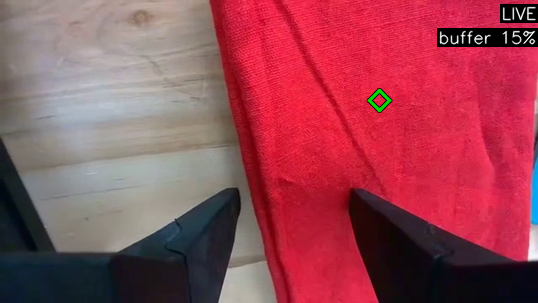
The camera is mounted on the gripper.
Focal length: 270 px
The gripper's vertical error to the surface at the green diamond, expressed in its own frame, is 4cm up.
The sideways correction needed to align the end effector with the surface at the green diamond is 3cm to the right.
